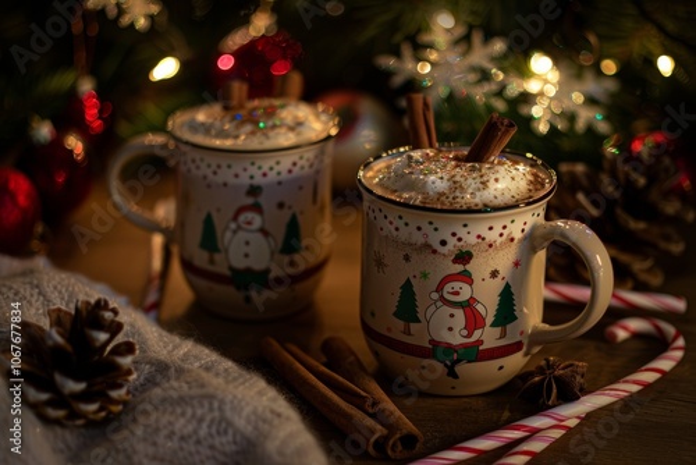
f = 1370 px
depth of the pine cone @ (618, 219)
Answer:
0.730 metres or so.
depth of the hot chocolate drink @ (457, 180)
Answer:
0.591 metres or so.
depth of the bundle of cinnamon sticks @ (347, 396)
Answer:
0.612 metres or so.
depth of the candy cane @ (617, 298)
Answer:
0.699 metres or so.
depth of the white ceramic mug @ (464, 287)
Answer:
0.593 metres or so.
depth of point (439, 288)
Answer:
0.594 metres or so.
